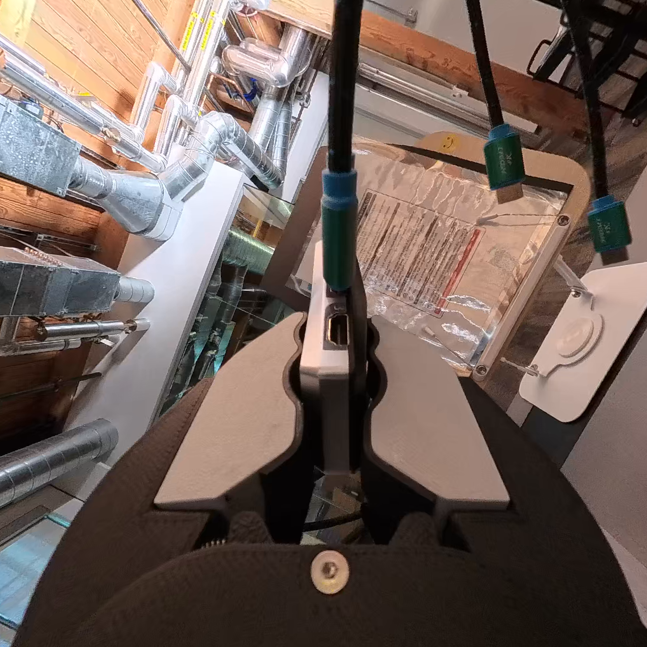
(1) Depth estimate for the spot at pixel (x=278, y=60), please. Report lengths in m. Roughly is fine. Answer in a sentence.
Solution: The spot at pixel (x=278, y=60) has a depth from the camera of 2.93 m.
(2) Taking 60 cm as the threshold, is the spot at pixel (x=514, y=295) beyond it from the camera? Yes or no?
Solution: No.
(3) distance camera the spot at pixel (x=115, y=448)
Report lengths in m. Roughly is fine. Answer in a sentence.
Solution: The range from the camera to the spot at pixel (x=115, y=448) is 3.12 m.
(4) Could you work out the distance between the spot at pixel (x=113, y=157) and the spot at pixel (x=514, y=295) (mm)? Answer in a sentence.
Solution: The spot at pixel (x=113, y=157) and the spot at pixel (x=514, y=295) are 3440 mm apart.
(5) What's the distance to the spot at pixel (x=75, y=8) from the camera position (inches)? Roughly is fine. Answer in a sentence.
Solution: The spot at pixel (x=75, y=8) has a depth from the camera of 89 in.
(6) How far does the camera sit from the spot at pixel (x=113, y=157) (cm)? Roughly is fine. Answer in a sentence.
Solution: From the viewpoint of this photo, the spot at pixel (x=113, y=157) is 291 cm away.
